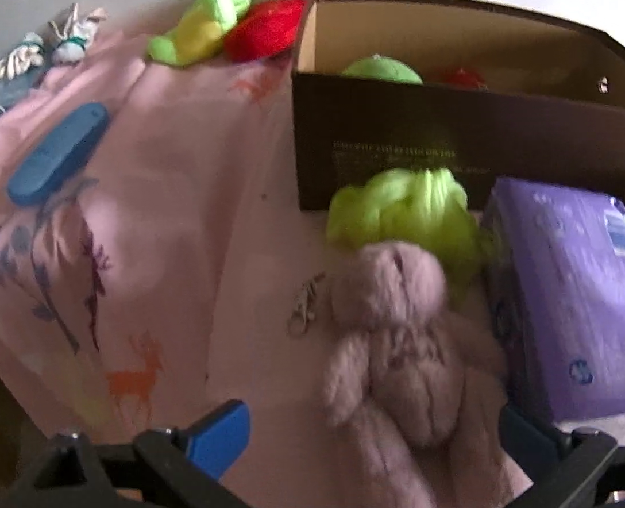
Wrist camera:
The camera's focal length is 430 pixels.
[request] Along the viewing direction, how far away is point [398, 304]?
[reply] Roughly 7.5 inches from the viewpoint.
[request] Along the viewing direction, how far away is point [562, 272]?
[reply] Roughly 7.0 inches from the viewpoint.
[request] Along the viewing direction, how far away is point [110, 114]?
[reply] Roughly 16.8 inches from the viewpoint.
